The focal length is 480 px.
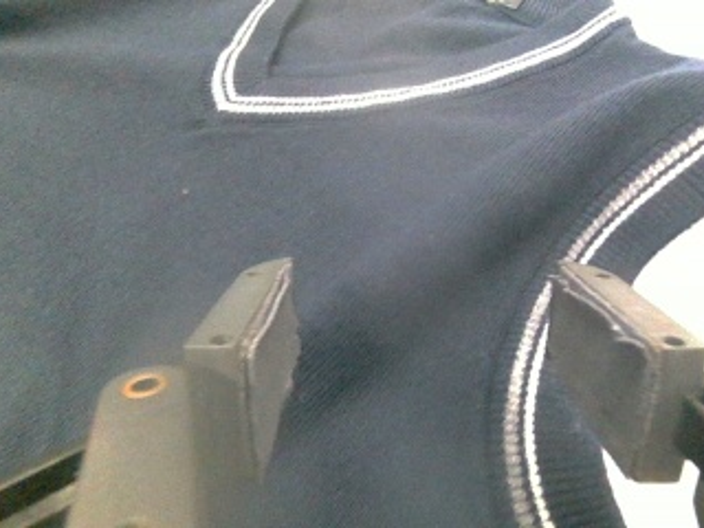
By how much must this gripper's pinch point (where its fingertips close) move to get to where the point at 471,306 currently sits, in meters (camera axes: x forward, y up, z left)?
(0.035, -0.007, -0.022)

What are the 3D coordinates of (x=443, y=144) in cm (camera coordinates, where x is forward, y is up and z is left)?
(19.0, 4.8, -3.7)

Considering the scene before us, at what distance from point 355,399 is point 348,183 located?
8.6 centimetres

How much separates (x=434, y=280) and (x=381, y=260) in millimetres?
18

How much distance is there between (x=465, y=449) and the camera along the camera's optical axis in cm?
12.8

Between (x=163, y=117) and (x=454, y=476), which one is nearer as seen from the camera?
(x=454, y=476)

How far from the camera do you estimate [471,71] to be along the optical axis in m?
0.215

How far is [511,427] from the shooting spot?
12.6cm

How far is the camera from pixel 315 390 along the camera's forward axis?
121mm

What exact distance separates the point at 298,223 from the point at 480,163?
7.4cm

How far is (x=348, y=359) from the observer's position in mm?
129

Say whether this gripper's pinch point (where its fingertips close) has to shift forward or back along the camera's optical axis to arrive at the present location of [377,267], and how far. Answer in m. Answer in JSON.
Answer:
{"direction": "forward", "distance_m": 0.041}

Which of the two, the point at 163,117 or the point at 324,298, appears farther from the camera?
the point at 163,117

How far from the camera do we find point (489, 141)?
7.46 inches

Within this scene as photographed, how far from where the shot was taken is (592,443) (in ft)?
0.352

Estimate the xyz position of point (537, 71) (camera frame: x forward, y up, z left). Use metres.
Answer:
(0.213, 0.088, -0.085)

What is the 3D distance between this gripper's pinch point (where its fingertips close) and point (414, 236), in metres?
0.049

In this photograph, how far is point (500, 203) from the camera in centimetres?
15.3

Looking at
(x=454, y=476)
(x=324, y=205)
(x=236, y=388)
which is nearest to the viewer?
(x=236, y=388)

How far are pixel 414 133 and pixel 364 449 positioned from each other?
0.126m

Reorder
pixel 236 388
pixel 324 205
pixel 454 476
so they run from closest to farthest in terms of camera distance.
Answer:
pixel 236 388
pixel 454 476
pixel 324 205

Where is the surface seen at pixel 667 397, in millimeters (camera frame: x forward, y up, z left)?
(67, -20, -46)

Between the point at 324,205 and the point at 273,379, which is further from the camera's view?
the point at 324,205

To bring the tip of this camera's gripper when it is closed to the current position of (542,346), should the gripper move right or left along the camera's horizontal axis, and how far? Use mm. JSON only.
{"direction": "right", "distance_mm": 38}

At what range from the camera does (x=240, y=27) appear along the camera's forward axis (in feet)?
0.791

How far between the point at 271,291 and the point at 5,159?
0.572 ft

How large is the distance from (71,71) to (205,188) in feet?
0.362
